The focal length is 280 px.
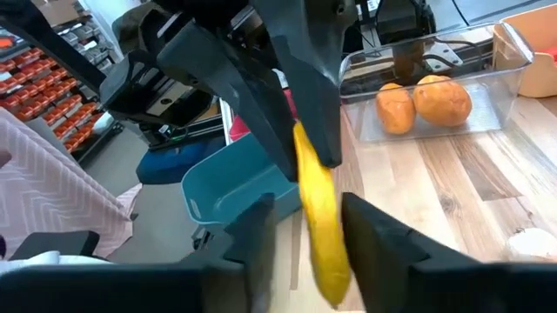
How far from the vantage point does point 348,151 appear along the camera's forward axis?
47.8 centimetres

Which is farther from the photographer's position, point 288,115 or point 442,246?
point 288,115

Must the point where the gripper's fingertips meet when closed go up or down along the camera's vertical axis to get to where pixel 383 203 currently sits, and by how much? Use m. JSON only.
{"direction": "down", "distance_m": 0.041}

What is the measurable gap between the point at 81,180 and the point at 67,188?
0.087 m

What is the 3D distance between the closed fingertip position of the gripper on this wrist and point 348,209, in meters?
0.019

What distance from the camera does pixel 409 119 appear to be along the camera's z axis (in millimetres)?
428

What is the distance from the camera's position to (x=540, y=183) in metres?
0.320

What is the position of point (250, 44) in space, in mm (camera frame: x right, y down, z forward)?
(-16, -58, 143)

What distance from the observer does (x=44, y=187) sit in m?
1.655

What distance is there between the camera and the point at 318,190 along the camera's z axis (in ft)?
0.319

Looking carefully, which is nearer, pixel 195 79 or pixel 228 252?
pixel 228 252

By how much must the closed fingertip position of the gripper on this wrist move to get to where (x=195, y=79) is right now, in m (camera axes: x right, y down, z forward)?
(-0.051, -0.056, 0.024)

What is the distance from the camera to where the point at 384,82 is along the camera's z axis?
1.861 feet

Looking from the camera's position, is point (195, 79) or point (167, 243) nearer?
point (195, 79)

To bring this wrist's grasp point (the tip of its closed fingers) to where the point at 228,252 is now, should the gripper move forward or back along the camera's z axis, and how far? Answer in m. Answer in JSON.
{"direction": "back", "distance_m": 0.047}

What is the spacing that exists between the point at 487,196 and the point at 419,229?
90 millimetres

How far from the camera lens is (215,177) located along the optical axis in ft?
1.574

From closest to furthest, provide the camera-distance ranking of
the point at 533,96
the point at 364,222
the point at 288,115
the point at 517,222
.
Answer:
1. the point at 364,222
2. the point at 288,115
3. the point at 517,222
4. the point at 533,96

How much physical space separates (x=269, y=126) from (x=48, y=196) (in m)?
2.094

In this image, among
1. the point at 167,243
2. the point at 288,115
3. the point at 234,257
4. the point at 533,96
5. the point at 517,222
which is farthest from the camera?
the point at 167,243

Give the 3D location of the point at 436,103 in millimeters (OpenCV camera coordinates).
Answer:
(216, -78, 393)

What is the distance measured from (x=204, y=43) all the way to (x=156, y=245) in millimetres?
1909

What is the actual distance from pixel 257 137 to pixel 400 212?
298 millimetres

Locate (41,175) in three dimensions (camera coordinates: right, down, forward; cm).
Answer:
(-140.6, 9.4, 163.8)

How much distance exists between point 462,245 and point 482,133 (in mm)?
192

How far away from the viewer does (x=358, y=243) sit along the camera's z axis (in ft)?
0.286

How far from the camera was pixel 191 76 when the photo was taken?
0.438 feet
